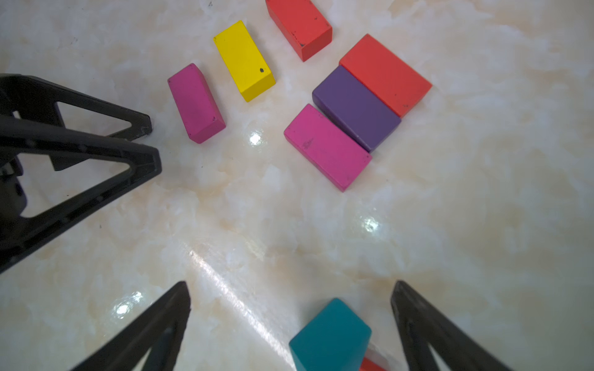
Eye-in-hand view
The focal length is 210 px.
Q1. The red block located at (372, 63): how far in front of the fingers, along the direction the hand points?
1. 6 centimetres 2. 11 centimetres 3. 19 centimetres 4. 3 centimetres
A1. 2.

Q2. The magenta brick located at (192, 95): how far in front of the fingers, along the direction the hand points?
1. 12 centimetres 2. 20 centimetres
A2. 1.

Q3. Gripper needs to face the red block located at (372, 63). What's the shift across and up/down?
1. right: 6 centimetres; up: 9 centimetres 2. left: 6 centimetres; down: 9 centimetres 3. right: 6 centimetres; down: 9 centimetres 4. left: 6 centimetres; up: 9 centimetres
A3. 1.

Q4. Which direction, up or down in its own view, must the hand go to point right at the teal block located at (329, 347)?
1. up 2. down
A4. 2.

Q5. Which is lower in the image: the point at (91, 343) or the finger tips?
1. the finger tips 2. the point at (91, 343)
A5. 2.

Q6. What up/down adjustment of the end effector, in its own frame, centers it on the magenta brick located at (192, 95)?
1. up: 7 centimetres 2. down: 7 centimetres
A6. 1.

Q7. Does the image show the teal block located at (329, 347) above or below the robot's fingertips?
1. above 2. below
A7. 2.

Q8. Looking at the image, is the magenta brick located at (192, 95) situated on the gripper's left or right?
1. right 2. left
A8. 2.

